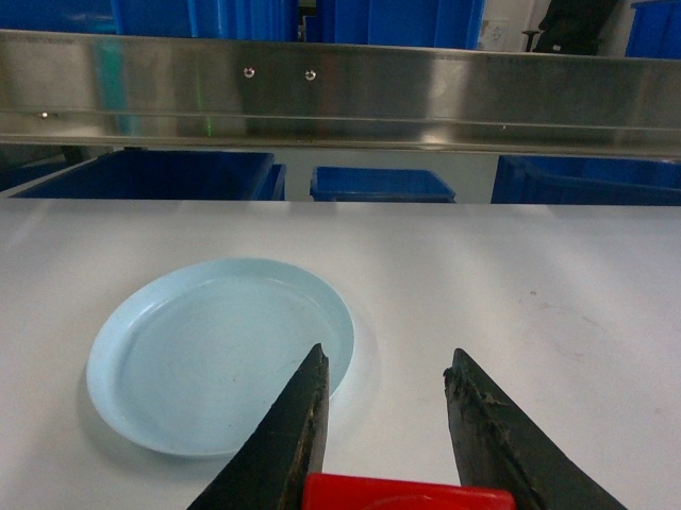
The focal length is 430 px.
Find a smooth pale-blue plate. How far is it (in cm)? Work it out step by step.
Position in the image: (193, 360)
Opposite edges: (105, 420), (328, 284)
Size in the image = √((328 - 105)² + (420 - 284)²) = 261 px
True size ≈ 18.3 cm
Depth = focal length · true size / size in the image = 430 · 18.3 / 261 = 30.1 cm
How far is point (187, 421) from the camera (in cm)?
26.6
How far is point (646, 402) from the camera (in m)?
0.30
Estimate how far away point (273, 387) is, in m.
0.28
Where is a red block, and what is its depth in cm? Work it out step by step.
Position in the image: (327, 491)
Opposite edges: (304, 491), (504, 491)
Size in the image = 504 - 304 = 200 px
True size ≈ 3.2 cm
Depth = focal length · true size / size in the image = 430 · 3.2 / 200 = 6.9 cm
